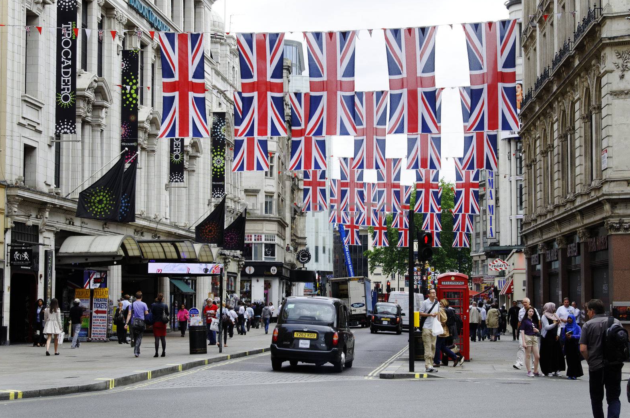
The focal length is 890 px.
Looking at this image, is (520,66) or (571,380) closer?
(571,380)

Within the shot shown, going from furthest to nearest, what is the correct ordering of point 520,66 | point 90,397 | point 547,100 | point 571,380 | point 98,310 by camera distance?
point 520,66 → point 547,100 → point 98,310 → point 571,380 → point 90,397

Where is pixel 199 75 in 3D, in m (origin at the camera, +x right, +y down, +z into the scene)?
(-3.45, -3.99, 26.68)

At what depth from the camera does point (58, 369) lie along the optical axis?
67.2 feet

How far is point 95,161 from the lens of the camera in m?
39.0

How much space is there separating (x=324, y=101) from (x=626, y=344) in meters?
16.5

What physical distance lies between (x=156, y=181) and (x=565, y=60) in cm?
2203

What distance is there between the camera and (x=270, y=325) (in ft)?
213

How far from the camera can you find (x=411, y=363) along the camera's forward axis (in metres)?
20.9

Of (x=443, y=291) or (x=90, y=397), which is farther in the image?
(x=443, y=291)

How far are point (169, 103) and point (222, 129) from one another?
2159cm

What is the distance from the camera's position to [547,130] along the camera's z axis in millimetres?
41621

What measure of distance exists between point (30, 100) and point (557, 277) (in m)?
24.0

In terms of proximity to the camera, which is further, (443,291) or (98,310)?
(98,310)

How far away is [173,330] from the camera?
154 ft

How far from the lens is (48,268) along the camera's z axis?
109ft

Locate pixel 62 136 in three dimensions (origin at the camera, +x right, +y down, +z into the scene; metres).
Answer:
(-9.93, -2.85, 35.12)

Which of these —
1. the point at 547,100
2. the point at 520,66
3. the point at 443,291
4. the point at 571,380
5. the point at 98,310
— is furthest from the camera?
the point at 520,66

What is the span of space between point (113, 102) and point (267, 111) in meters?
15.6

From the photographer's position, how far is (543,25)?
1674 inches

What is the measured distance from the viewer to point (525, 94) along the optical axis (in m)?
47.2

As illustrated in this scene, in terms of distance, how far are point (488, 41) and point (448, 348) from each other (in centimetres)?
872

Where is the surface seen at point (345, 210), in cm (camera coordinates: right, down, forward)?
(155, 9, 4513)
